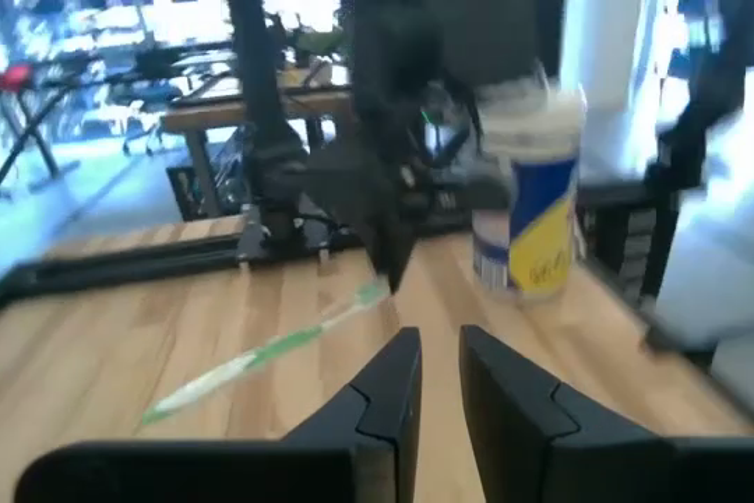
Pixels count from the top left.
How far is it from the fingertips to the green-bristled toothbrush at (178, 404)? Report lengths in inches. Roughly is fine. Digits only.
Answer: 15
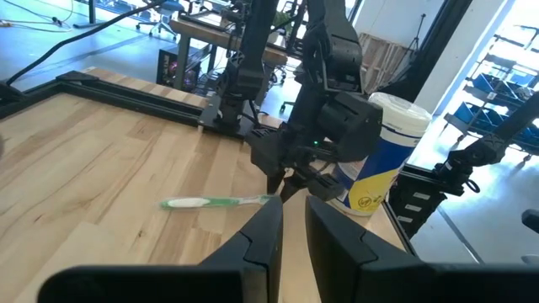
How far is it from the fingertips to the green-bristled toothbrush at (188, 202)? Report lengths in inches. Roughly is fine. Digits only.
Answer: 13
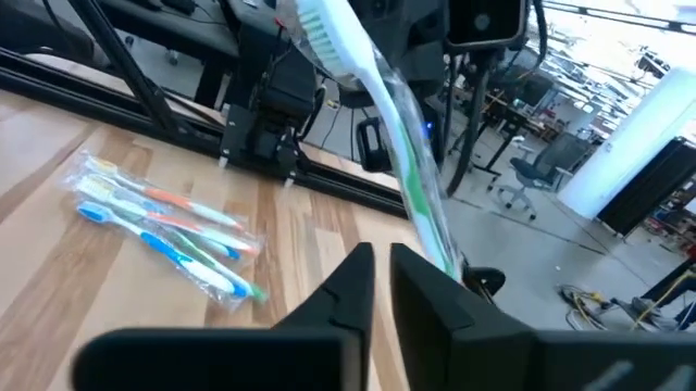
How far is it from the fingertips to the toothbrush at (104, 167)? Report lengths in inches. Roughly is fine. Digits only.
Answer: 17
